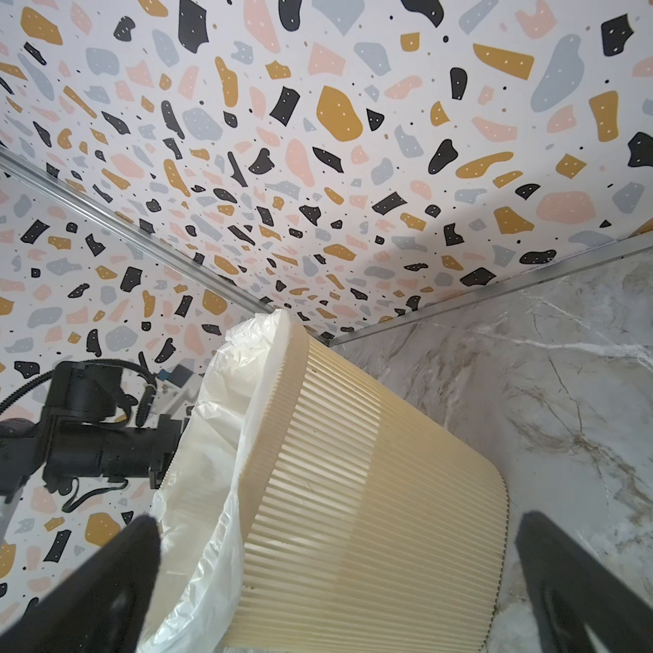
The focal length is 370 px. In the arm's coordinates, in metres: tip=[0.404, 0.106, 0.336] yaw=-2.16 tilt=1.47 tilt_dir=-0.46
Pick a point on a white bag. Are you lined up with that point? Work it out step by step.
White bag: pixel (196, 592)
Where the gripper would land if lowered vertically: right of the image
Offset right in the image ≈ -0.170 m
Offset up in the image ≈ 0.040 m
Image right, in the arm's axes = (cos(yaw), sin(yaw)) = (cos(-2.16), sin(-2.16)) = (-0.556, -0.831)
Image up, in the arm's axes = (-sin(yaw), cos(yaw)) = (0.831, -0.556)
Move = offset right × image right + offset up × image up = -0.170 × (-0.556, -0.831) + 0.040 × (0.831, -0.556) = (0.128, 0.119) m
Goal = tip + move = (0.404, 0.106) + (0.128, 0.119) = (0.532, 0.225) m
Distance to move = √(0.128² + 0.119²) = 0.175 m
Lined up (within 0.02 m)? 0.175 ≥ 0.02, so no
